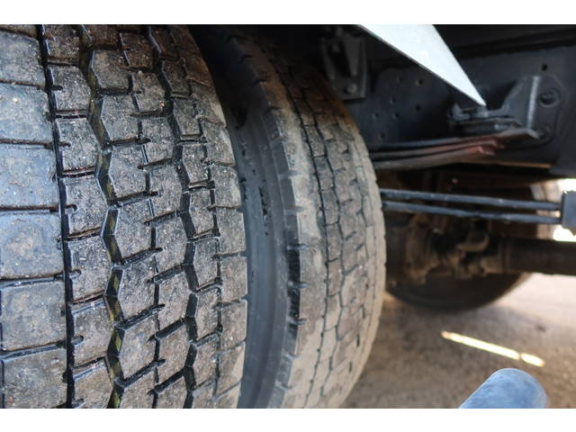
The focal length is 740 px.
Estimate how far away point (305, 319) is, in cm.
146.5
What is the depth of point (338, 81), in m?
1.908
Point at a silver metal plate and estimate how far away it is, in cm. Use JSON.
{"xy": [427, 53], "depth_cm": 117.6}
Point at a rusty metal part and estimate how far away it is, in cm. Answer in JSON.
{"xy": [445, 150], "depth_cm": 175.9}
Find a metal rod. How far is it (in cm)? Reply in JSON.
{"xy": [470, 199], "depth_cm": 183.4}
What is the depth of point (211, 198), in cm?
127.1
